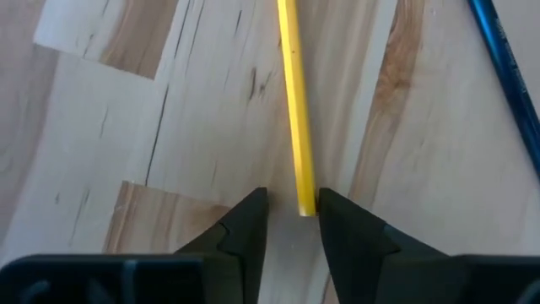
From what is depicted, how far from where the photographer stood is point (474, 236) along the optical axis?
0.383 ft

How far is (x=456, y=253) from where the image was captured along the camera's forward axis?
0.116 meters

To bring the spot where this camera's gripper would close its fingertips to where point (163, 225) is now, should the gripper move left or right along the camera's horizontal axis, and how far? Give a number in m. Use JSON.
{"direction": "left", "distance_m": 0.050}

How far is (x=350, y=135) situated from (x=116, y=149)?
0.292ft

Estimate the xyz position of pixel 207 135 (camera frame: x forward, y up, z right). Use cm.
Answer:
(10.3, 0.7, -2.4)

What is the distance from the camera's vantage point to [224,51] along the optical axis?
10.4cm

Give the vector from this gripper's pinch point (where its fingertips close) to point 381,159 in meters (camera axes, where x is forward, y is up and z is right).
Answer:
(0.002, 0.017, 0.035)

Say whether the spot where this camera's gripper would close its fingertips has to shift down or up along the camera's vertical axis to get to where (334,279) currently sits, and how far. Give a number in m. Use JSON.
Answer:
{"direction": "down", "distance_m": 0.020}

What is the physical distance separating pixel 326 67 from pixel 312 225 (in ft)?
0.207

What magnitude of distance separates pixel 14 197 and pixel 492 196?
18.7cm

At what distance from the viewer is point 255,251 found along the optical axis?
72 millimetres

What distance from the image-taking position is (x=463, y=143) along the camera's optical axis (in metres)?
0.117

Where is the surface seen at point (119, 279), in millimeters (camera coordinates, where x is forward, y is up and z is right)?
(35, -16, -20)

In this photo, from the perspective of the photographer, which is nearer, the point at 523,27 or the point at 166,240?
the point at 166,240

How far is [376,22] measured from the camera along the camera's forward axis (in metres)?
0.112

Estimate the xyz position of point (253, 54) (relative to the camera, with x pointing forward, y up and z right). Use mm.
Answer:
(105, 38, -7)

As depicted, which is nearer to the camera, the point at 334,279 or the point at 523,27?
the point at 334,279

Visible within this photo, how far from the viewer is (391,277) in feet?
0.181

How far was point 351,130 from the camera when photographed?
110 mm

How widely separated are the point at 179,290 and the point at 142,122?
0.078 metres

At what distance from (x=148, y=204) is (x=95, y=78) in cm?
4.9

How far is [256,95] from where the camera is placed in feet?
0.345

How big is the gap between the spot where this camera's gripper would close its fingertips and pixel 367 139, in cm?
3.8

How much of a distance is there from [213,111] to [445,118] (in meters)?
0.097
